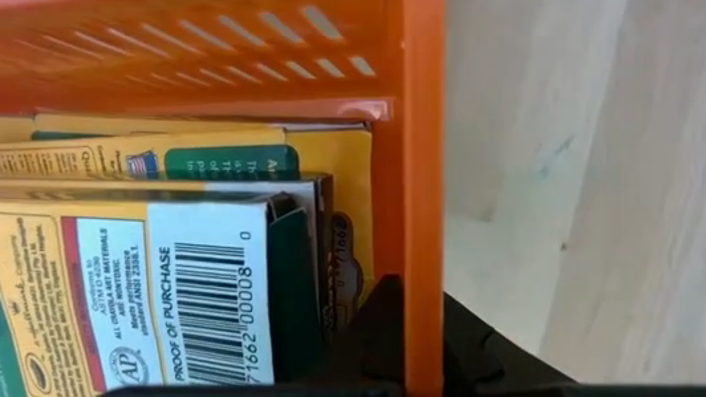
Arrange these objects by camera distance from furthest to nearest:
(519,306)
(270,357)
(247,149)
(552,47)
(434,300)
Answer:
(519,306) > (552,47) > (247,149) > (270,357) > (434,300)

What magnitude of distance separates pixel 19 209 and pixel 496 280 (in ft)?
0.837

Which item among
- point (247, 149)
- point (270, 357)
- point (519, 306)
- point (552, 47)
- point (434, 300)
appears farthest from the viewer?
point (519, 306)

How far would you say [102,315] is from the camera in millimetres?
104

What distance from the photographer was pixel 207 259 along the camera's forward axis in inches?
3.75

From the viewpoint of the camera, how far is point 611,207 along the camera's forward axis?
26.0 cm

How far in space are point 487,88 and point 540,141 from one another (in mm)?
47

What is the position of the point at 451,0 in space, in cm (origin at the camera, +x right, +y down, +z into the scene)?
(6.1, -12.3, 26.9)

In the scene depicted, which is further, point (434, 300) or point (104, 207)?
point (104, 207)

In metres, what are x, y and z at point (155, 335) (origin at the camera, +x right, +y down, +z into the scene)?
(-0.046, 0.032, 0.100)

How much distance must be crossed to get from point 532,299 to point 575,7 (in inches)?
7.13

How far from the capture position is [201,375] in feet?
0.316

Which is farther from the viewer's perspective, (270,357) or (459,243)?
(459,243)

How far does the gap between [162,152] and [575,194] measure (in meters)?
0.237

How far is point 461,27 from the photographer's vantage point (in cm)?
27.0

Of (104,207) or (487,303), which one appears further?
(487,303)

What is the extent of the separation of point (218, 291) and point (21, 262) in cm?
5.7

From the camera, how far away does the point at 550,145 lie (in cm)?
26.5

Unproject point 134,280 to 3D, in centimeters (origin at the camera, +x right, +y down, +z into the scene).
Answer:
(-5.1, 1.9, 10.0)

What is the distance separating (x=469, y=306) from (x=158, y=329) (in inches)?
9.07

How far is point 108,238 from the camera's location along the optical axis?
10.1 cm

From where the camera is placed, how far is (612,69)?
0.252 meters

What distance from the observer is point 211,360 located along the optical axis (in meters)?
0.096
